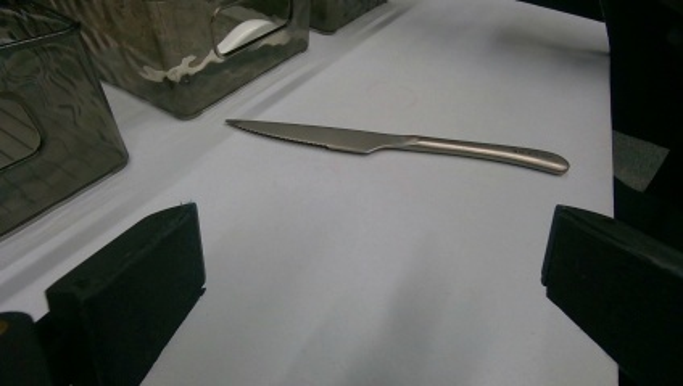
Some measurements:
(1) What's the depth of the surface at x=482, y=171 in this frame in inches? A rough figure will do.
Solution: ~9 inches
(2) Camera distance of the surface at x=234, y=55 in inches? A rough figure will do.
Solution: ~10 inches
(3) Give the depth of the surface at x=290, y=354 relative to the camera. Give it in inches. A rough figure will do.
Solution: ~6 inches
(4) how far away is the surface at x=206, y=147 from the camera in this shot
Give it in inches. A rough figure will do.
Solution: ~9 inches
